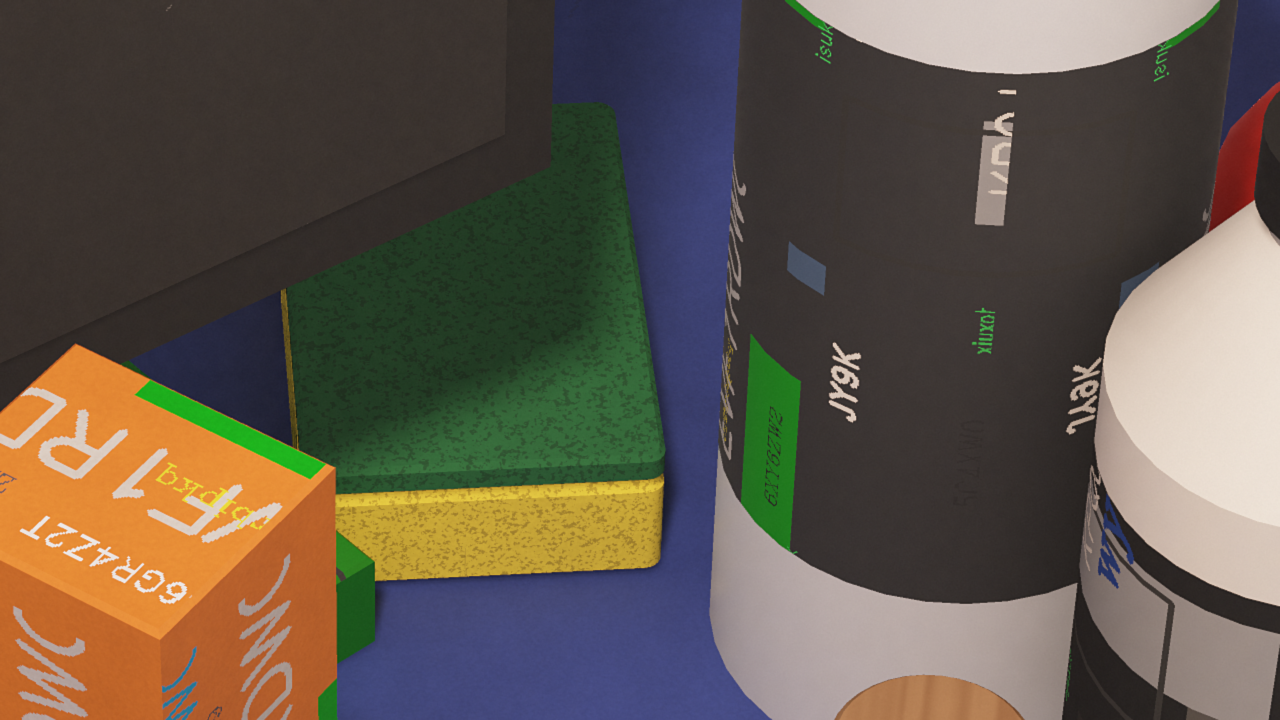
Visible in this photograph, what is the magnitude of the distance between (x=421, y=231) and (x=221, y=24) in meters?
0.208

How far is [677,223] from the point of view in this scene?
104.6 centimetres

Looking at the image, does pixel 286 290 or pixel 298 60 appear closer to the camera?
pixel 298 60

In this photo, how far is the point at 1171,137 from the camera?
2.845 ft

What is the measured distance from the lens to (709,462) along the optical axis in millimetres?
999

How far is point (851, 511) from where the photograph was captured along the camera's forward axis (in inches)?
35.85

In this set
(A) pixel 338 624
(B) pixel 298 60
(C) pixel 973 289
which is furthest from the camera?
(A) pixel 338 624

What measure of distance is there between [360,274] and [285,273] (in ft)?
0.515

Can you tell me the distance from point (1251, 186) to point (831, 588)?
11.6cm

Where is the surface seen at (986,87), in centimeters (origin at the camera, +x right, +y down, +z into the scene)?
(5.1, -4.0, 84.6)

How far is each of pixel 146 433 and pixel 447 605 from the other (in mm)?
246

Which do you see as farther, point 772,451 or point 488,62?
point 772,451

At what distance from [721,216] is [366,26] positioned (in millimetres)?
241

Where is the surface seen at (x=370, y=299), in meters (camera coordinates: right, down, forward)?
(-0.046, -0.010, 0.986)

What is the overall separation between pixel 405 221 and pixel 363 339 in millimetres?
136

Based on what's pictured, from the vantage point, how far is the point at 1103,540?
2.841ft

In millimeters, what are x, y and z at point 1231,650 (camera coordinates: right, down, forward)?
(88, 43, 852)

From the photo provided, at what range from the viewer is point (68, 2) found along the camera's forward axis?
2.536ft

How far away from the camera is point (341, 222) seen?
835mm

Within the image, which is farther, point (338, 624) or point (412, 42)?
point (338, 624)

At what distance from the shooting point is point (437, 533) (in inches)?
38.04

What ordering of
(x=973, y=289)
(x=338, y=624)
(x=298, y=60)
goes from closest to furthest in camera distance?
1. (x=298, y=60)
2. (x=973, y=289)
3. (x=338, y=624)

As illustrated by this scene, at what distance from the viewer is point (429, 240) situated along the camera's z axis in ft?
3.275
